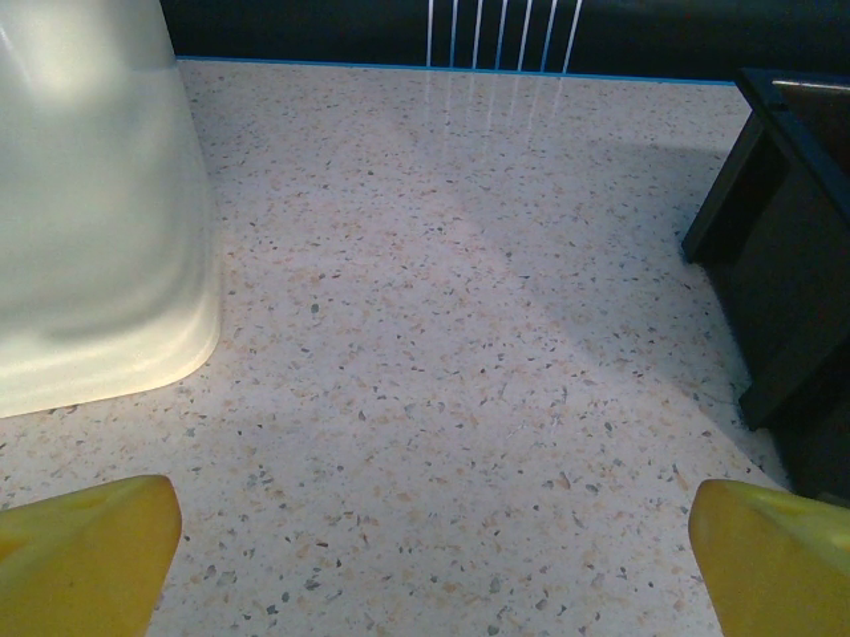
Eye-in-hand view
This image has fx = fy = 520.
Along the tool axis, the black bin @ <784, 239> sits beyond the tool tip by 4.5 in.
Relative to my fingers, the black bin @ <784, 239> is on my right.
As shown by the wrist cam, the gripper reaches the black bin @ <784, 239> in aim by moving up.
